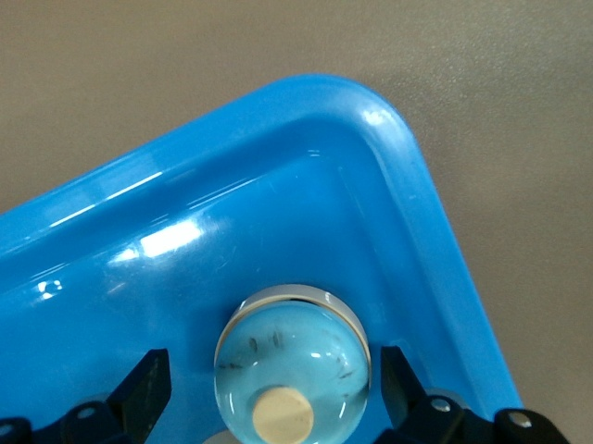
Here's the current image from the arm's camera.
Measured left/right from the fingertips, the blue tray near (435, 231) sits 5.4 centimeters to the right.
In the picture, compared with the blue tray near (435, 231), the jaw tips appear lower.
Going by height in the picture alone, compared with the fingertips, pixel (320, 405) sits lower.
